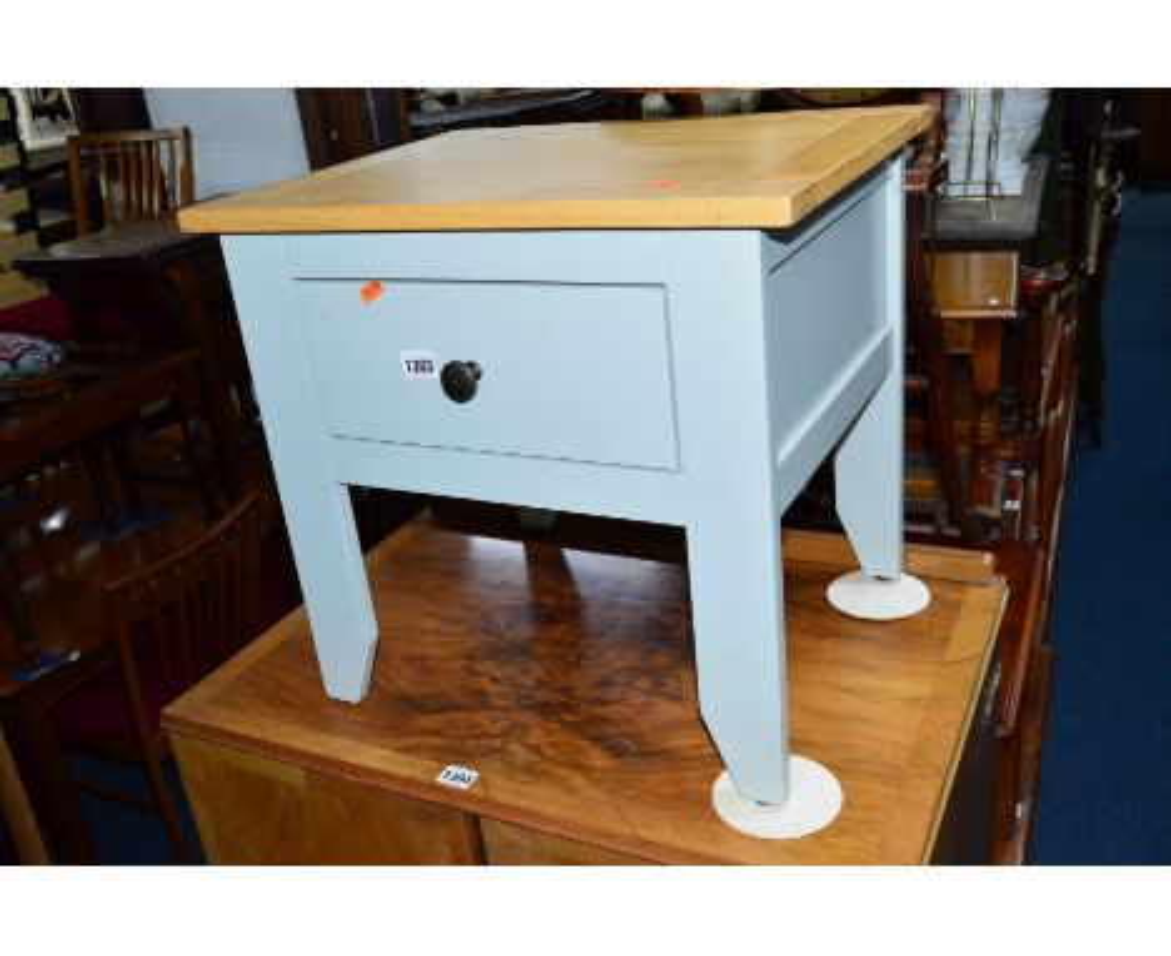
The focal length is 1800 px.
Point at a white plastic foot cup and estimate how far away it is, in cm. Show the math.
Pixel: (786, 817)
Edge pixels: (716, 812), (839, 794)
Size in pixels = √((839 − 716)² + (812 − 794)²) = 124 px
Physical size ≈ 10.1 cm
Depth = focal length × physical size ÷ size in pixels = 1800 × 10.1 ÷ 124 = 146.6 cm
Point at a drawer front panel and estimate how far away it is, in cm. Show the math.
Pixel: (516, 351)
Edge pixels: (306, 341), (666, 386)
Size in pixels = √((666 − 306)² + (386 − 341)²) = 363 px
Physical size ≈ 28.8 cm
Depth = focal length × physical size ÷ size in pixels = 1800 × 28.8 ÷ 363 = 142.8 cm
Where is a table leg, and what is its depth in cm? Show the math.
Pixel: (729, 504)
Edge pixels: (709, 233), (754, 799)
Size in pixels = √((754 − 709)² + (799 − 233)²) = 568 px
Physical size ≈ 43.0 cm
Depth = focal length × physical size ÷ size in pixels = 1800 × 43.0 ÷ 568 = 136.3 cm
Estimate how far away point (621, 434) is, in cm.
139.7
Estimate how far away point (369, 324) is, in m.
1.484
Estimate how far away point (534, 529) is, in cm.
201.6
